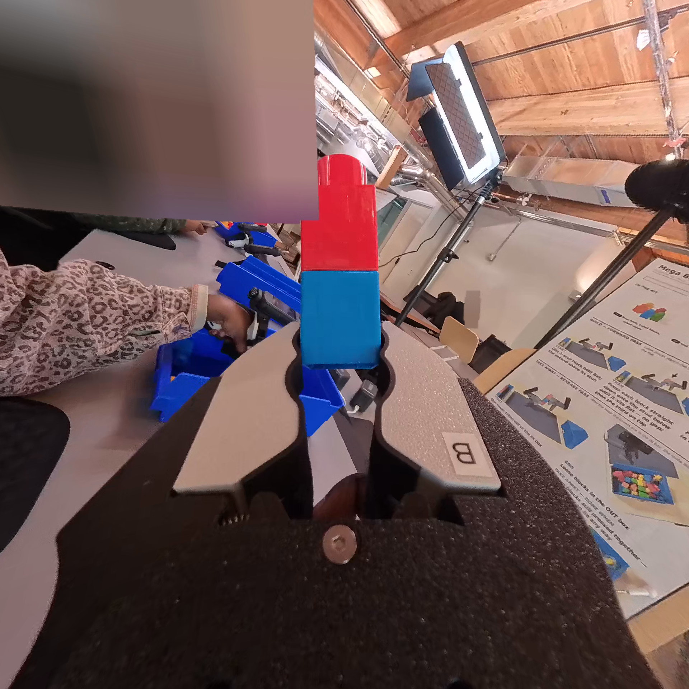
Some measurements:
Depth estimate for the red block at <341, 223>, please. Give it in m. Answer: 0.117 meters.
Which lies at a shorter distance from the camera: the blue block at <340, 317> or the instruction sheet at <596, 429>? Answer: The blue block.
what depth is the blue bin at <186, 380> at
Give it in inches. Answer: 14.8 inches.
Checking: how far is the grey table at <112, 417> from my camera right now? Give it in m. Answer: 0.381 meters.
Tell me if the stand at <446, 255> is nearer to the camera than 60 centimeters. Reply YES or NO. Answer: NO.
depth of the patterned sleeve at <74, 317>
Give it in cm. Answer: 33.2 centimeters.
